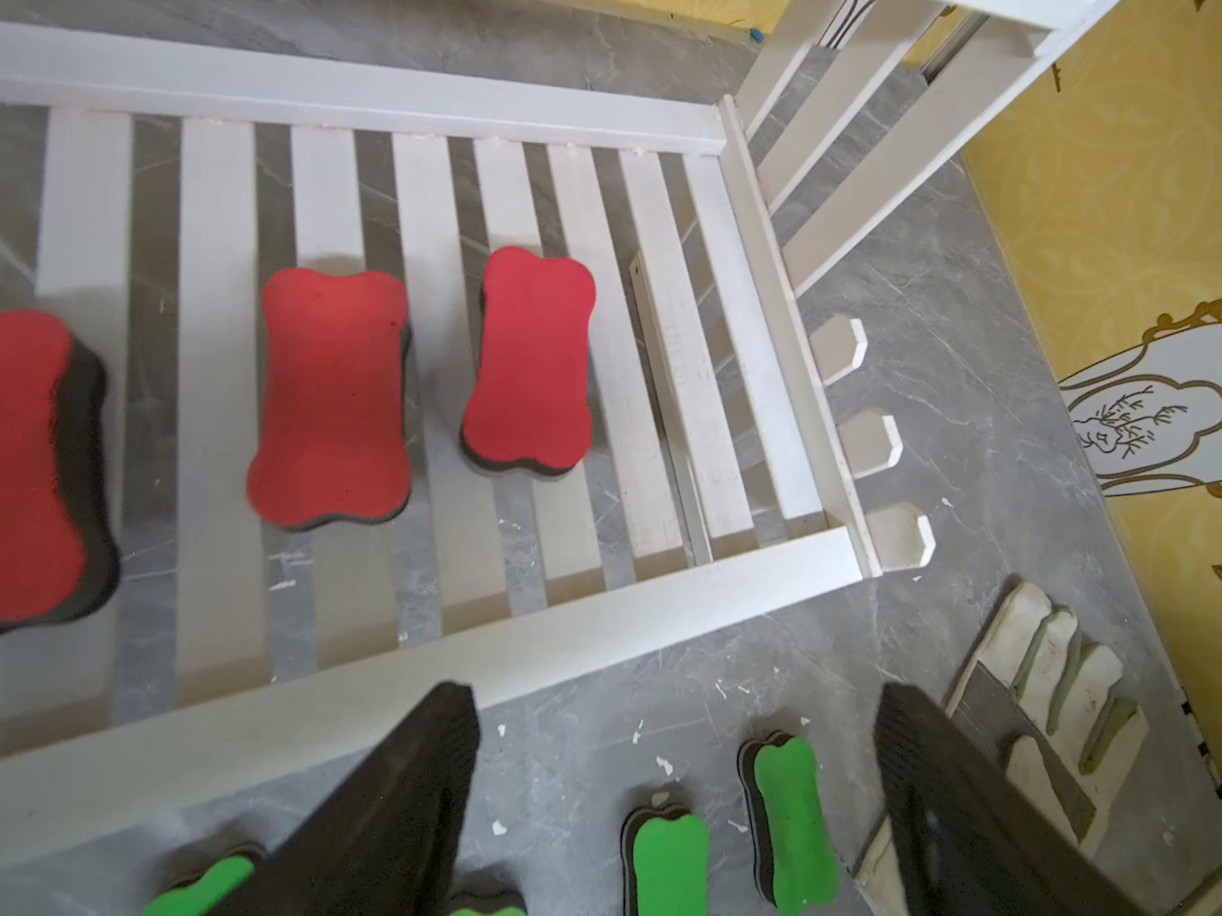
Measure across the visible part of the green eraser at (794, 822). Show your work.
Real size: about 3.8 cm
Opposite edges: (752, 831), (823, 817)
Size in pixels = sqrt((823 - 752)^2 + (831 - 817)^2) = 72 px
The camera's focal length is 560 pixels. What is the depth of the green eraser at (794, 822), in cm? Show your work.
Distance = focal length * real size / size in pixels = 560 * 3.8 / 72 = 29.6 cm
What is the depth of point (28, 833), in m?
0.117
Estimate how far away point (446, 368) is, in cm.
19.2
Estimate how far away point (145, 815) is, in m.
0.125
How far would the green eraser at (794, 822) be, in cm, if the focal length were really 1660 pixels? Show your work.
Distance = focal length * real size / size in pixels = 1660 * 3.8 / 72 = 87.6 cm
